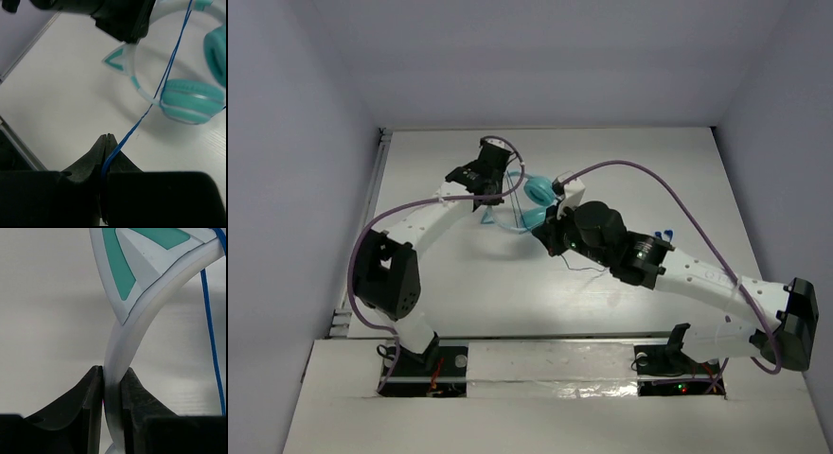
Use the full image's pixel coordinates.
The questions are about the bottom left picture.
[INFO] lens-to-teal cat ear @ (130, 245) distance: 10.3 cm
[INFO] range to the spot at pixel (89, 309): 26.8 cm
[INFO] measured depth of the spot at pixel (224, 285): 24.4 cm
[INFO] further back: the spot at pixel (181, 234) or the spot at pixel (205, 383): the spot at pixel (205, 383)
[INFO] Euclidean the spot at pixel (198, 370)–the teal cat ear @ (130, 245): 19.2 cm
